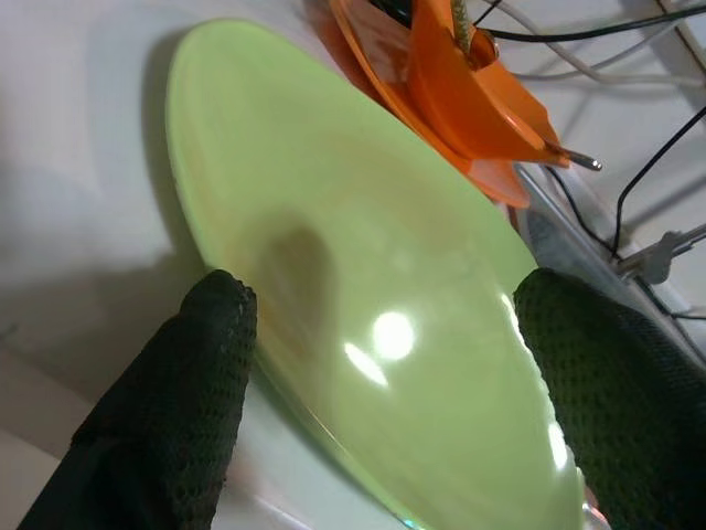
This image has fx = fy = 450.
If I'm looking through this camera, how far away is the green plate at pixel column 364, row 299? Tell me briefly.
The camera is 16.2 cm from the green plate at pixel column 364, row 299.

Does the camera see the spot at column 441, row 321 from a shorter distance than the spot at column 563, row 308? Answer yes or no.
no

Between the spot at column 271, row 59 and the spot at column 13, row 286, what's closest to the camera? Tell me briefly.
That's the spot at column 13, row 286.

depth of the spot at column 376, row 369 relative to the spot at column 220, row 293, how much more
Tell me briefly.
Just about 6.3 cm.

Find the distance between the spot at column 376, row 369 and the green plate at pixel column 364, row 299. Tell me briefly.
I'd say 2.7 cm.

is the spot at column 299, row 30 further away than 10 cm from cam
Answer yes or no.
yes

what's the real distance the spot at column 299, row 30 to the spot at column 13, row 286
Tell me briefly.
Straight line: 24.3 cm.

